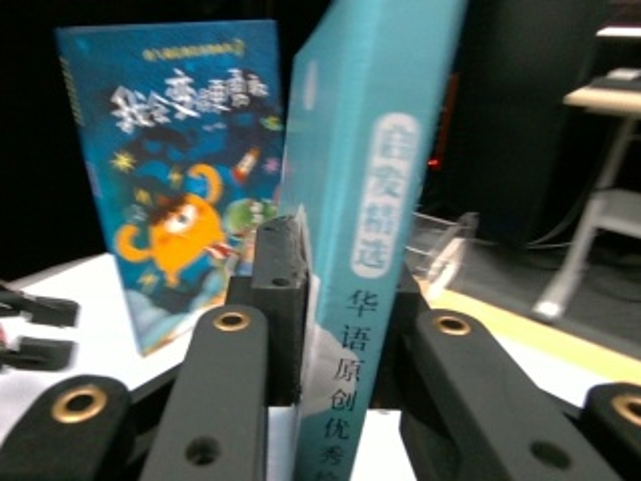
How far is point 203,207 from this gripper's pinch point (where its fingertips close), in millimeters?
332

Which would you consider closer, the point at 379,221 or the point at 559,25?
the point at 379,221

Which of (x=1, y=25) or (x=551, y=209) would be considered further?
(x=551, y=209)

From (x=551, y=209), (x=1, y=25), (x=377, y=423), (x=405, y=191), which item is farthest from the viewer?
(x=551, y=209)

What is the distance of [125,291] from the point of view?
0.381 metres

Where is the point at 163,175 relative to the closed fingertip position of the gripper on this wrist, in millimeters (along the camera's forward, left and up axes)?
(267, 140, 65)

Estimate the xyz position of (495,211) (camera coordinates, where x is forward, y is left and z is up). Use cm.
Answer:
(179.0, -68.8, 11.5)

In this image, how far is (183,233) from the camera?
411mm

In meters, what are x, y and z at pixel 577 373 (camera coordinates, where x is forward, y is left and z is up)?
(0.433, -0.242, -0.126)

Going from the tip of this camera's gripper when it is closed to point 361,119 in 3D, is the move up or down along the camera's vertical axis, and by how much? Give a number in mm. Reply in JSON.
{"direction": "up", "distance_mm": 23}

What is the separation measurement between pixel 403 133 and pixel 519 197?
5.789 ft

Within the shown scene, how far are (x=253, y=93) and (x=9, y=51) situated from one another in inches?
34.87

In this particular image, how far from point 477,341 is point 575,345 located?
18.96 inches

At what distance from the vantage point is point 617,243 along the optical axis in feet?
6.704

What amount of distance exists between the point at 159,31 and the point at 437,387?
1.216 ft

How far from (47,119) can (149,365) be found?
986 millimetres

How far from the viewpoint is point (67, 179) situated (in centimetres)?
121.3

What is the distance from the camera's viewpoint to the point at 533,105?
155.7 cm

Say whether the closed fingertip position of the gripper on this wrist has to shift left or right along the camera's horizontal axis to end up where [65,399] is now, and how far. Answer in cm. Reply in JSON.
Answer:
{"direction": "left", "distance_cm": 3.2}

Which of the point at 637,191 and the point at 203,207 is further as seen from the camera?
the point at 637,191

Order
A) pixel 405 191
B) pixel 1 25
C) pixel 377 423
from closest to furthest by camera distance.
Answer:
pixel 405 191 → pixel 377 423 → pixel 1 25

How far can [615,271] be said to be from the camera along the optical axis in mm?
1902

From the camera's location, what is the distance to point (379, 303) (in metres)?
0.070

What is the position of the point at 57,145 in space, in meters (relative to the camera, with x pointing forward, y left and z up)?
(1.145, 0.733, 0.265)

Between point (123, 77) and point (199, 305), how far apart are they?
23.3 centimetres

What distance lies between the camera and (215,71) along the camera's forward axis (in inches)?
15.45

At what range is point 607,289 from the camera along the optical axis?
5.842ft
